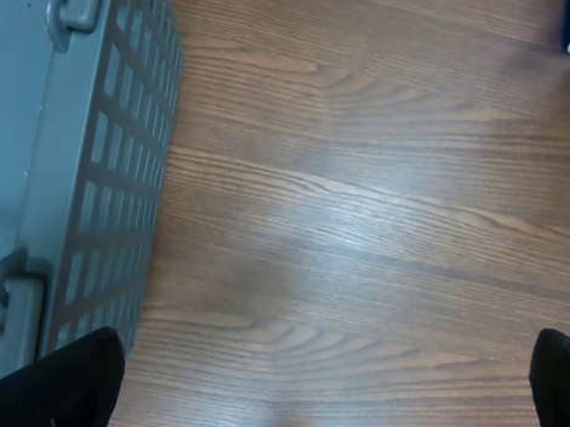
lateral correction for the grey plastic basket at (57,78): Left
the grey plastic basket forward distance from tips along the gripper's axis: 10.9 centimeters
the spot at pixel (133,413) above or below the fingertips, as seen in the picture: Below
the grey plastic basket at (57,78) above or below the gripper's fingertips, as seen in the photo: Above
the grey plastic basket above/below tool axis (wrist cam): Up: 5.0 centimeters
